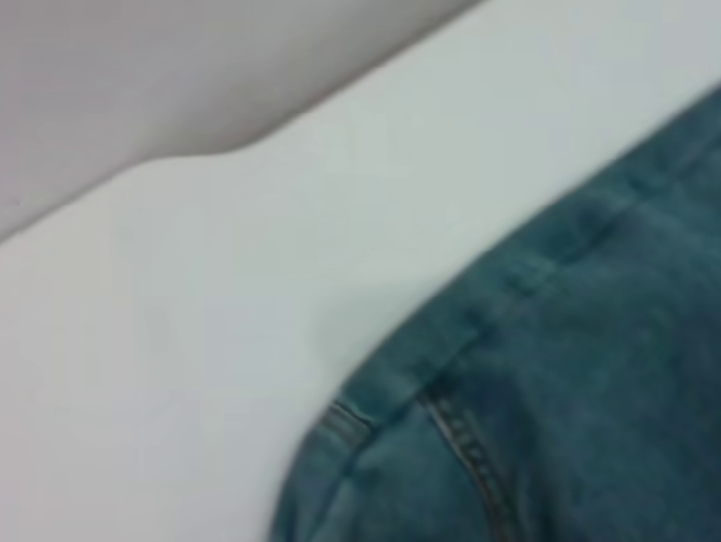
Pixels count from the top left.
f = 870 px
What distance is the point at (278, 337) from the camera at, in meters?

0.345 m.

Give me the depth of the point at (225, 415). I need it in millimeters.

335 mm.

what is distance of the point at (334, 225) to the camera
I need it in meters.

0.362 m.

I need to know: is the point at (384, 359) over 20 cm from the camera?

Yes.

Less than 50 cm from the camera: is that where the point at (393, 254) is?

Yes.

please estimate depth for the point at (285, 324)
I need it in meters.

0.347 m.

